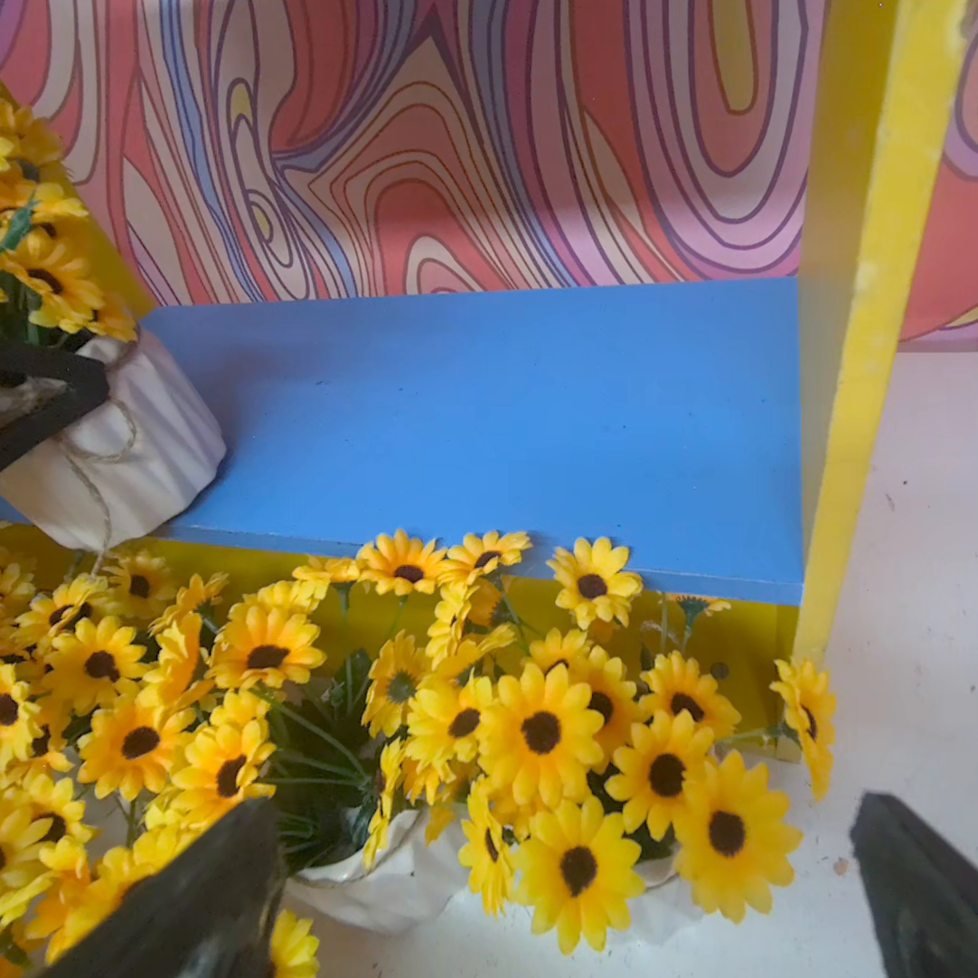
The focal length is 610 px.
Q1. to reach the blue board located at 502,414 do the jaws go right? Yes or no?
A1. no

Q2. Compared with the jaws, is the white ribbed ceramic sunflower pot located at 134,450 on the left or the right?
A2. left

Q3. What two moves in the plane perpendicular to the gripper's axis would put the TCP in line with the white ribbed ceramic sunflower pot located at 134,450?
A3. left: 206 millimeters, down: 26 millimeters

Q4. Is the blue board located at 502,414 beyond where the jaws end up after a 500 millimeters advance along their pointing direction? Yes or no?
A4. no

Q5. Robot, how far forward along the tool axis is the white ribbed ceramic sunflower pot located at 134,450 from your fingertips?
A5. around 196 millimeters

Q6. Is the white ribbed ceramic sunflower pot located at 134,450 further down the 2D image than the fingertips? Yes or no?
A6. no

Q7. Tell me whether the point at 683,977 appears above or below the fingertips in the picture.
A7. below

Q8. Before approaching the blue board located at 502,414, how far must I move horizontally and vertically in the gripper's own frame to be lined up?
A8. left: 39 millimeters, down: 23 millimeters

